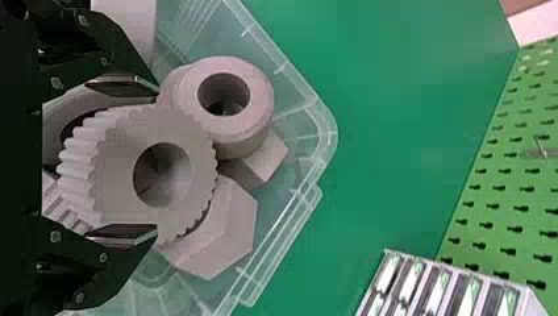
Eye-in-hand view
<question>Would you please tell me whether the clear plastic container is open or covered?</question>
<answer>The clear plastic container is open at the top.</answer>
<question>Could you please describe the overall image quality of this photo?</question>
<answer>The scene is evenly lit, though the image looks slightly soft and low in resolution.</answer>
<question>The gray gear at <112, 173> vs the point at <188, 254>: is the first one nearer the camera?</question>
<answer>yes</answer>
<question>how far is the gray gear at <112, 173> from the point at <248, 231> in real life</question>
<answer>12.9cm</answer>
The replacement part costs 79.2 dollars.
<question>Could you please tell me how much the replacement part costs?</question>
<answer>79.2 dollars</answer>
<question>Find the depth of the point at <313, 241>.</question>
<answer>46.4cm</answer>
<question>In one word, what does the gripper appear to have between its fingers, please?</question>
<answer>Gear</answer>
